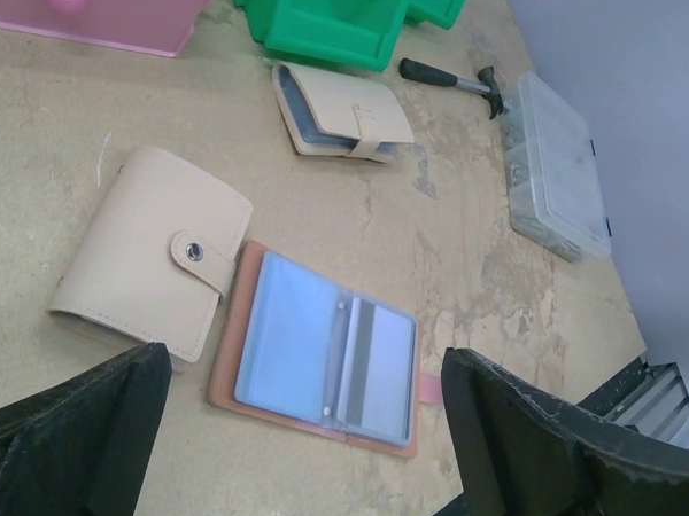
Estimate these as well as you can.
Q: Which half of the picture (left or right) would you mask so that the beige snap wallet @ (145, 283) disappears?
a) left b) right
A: a)
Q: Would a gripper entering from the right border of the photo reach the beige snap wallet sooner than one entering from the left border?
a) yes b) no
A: b)
